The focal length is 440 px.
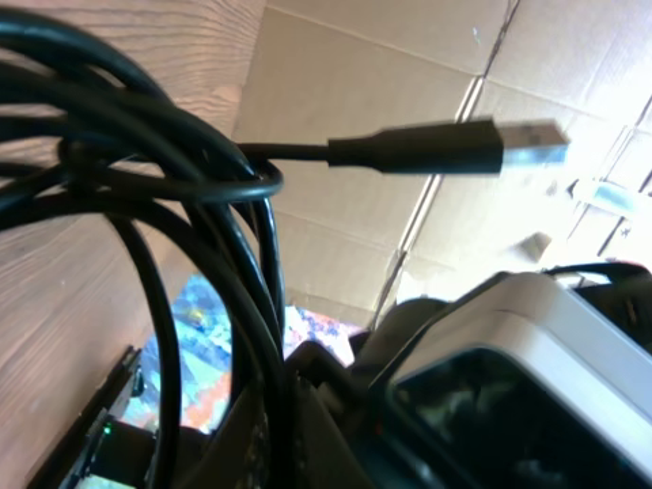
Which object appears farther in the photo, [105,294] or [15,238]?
[105,294]

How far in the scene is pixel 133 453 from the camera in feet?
1.58

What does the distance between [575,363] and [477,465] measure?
3.7 centimetres

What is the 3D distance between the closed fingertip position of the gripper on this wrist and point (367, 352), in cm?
10.3

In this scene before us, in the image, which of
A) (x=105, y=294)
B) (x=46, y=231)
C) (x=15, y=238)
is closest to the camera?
(x=15, y=238)

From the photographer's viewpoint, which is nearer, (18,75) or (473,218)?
(18,75)

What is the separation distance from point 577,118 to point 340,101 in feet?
1.49

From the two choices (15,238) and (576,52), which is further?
(576,52)

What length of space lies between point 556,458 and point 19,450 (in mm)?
432

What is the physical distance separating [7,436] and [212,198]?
0.38 metres

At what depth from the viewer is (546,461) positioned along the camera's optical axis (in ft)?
0.30

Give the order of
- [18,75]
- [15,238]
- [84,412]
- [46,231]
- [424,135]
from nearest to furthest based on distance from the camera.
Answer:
[18,75], [424,135], [15,238], [46,231], [84,412]

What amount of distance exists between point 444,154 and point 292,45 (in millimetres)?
818

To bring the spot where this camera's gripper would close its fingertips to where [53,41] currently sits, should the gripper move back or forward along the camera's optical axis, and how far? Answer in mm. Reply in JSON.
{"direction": "back", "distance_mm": 22}

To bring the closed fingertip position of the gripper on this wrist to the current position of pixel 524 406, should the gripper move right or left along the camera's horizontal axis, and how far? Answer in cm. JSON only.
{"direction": "right", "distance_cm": 4.7}

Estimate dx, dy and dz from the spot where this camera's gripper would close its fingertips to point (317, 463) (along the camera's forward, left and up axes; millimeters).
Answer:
(-35, -8, 4)

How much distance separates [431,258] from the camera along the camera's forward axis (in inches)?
39.31

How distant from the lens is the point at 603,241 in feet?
3.23

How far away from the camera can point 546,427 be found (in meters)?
0.09

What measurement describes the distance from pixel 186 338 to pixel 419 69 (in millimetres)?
824

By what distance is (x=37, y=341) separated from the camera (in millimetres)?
329

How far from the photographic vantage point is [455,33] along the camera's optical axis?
82.2cm

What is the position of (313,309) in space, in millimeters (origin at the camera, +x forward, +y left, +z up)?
(1059, 33, -154)

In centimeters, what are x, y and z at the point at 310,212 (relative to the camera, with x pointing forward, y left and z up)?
(96.4, 3.6, 6.9)

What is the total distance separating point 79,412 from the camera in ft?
1.59

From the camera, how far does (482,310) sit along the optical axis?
9.1 cm

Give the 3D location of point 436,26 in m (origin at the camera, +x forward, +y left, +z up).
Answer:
(0.817, -0.198, 0.395)
